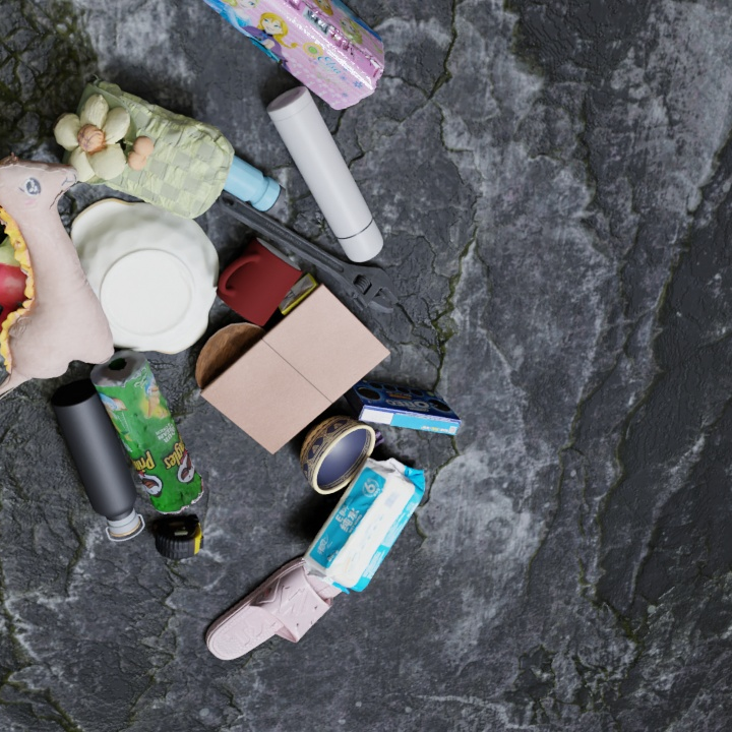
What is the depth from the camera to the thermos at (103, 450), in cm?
119.0
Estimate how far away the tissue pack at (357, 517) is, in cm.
131.5
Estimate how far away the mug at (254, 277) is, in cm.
112.1
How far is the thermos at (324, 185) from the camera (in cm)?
111.7
